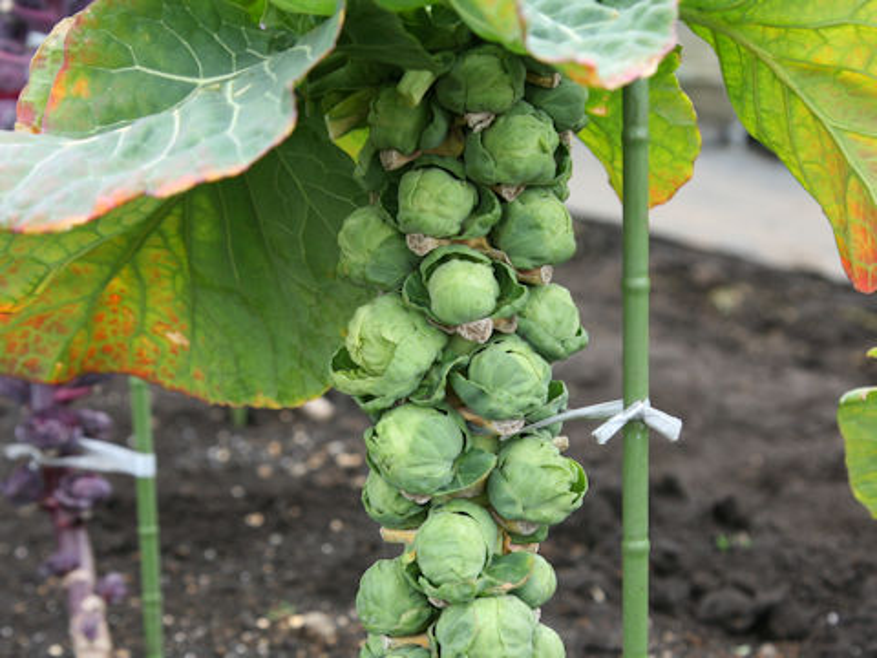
Planning a pinch grasp on the white plastic tie at <618, 419>: how wide is it? (Unit: inches)
0.6
length the brussels sprout at <463, 286> please
(Unit: inches)
1.5
What's the camera's distance to the large green leaf at <660, 128>? (Unit: inches)
27.8
Where along the depth axis is the white plastic tie at <618, 419>, counting from the camera? (Unit: inches)
24.1
